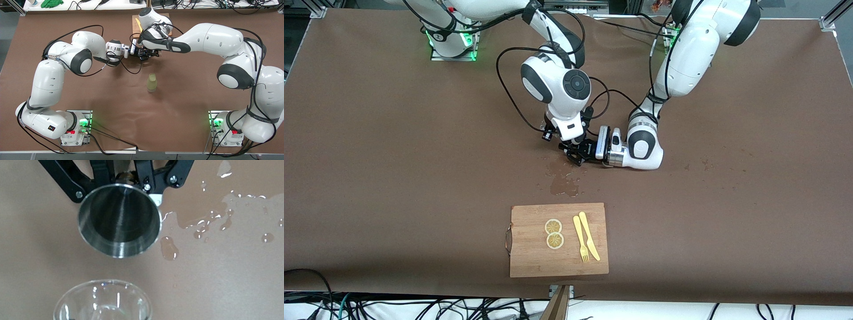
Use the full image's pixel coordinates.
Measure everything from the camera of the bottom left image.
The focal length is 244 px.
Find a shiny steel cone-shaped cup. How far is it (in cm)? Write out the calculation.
Location: (120, 221)
Edge pixels: (82, 201), (156, 238)
Apparent size = √((156 - 82)² + (238 - 201)²) = 83 px
Physical size ≈ 4.7 cm
Distance from the camera = focal length × physical size / apparent size = 244 × 4.7 / 83 = 13.8 cm
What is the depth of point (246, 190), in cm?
25.1
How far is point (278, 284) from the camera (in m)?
0.30
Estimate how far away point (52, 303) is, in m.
0.32
